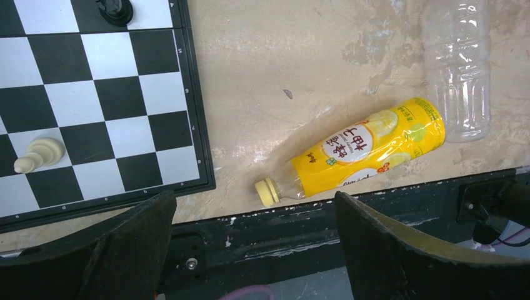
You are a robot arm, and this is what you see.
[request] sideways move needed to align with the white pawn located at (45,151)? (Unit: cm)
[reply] left 17.2cm
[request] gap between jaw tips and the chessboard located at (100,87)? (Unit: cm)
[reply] 17.4cm
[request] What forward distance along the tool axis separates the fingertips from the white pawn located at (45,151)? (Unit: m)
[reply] 0.062m
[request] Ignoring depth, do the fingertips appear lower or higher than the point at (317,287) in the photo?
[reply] higher
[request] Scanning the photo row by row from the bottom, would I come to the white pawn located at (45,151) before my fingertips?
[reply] no
